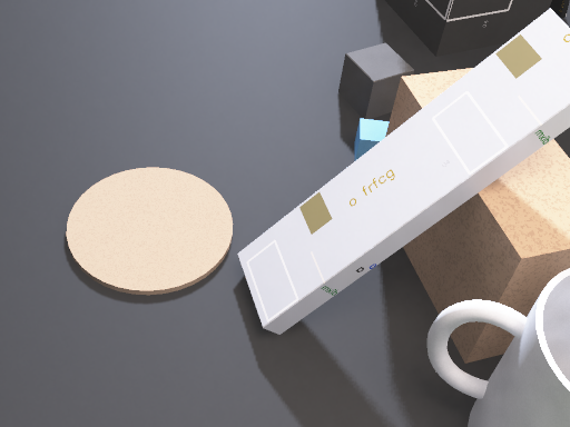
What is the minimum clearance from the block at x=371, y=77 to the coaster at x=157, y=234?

Around 13.5 centimeters

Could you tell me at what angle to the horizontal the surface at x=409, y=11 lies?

Around 90°

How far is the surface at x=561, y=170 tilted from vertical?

Around 90°

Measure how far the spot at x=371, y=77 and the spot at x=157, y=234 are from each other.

Around 19.2 centimeters

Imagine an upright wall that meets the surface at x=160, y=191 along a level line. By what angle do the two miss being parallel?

Around 90°

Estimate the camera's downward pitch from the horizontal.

Around 47°

